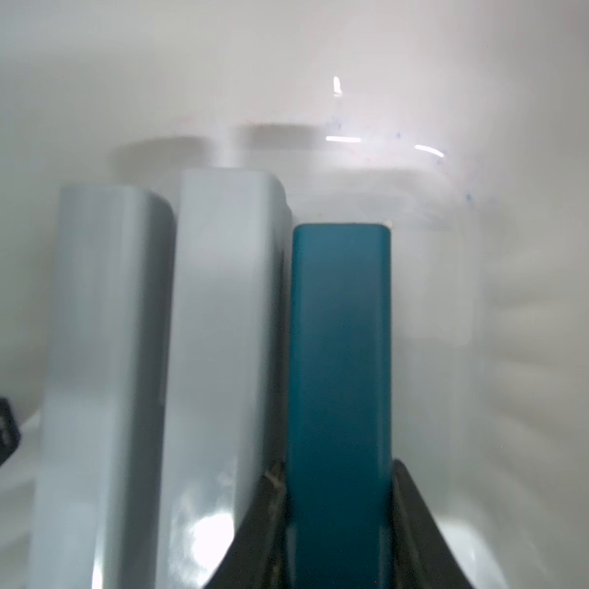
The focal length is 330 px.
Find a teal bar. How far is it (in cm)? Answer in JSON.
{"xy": [341, 299], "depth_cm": 8.7}
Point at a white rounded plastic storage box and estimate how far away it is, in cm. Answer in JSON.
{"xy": [34, 84], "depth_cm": 9.1}
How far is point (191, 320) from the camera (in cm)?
8.7
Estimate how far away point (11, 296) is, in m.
0.098
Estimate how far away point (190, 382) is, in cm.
8.7
